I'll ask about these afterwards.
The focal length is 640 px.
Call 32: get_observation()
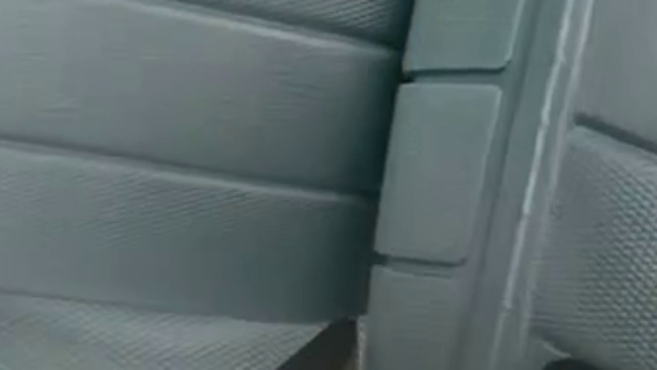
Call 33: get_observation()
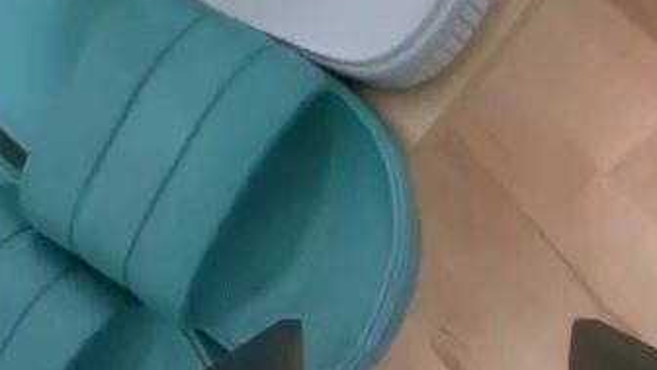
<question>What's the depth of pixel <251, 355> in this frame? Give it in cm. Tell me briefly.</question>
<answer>About 8.8 centimeters.</answer>
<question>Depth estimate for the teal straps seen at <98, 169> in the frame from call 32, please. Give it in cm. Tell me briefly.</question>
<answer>Estimated at 11.0 centimeters.</answer>
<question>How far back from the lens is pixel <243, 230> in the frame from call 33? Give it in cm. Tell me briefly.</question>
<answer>Maybe 22.0 centimeters.</answer>
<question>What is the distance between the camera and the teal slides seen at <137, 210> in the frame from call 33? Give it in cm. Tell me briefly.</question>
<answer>That's 21.2 centimeters.</answer>
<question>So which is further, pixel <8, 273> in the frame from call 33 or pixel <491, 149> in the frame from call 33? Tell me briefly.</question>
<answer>Pixel <491, 149> in the frame from call 33 is more distant.</answer>
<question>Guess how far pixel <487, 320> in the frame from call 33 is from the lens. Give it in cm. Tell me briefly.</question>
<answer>The depth is 34.5 centimeters.</answer>
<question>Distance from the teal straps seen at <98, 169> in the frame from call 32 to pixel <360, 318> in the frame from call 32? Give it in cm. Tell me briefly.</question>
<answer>5.3 centimeters or so.</answer>
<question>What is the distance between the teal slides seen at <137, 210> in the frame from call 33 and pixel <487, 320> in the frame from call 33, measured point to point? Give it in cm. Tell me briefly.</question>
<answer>Straight line: 21.2 centimeters.</answer>
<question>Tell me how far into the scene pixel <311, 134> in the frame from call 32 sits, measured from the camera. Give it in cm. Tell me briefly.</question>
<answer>The camera is 11.1 centimeters from pixel <311, 134> in the frame from call 32.</answer>
